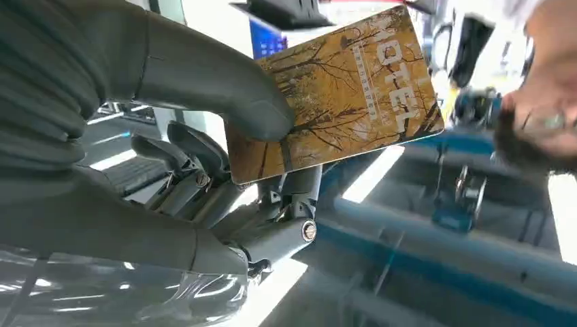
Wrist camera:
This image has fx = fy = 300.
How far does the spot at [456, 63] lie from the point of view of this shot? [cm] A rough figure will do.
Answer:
Somewhere near 170 cm.
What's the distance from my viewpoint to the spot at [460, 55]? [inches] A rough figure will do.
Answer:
Looks like 66 in.
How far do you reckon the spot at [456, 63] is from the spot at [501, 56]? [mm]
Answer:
Looks like 215 mm.
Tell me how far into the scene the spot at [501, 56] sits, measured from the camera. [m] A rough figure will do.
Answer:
Looks like 1.56 m.
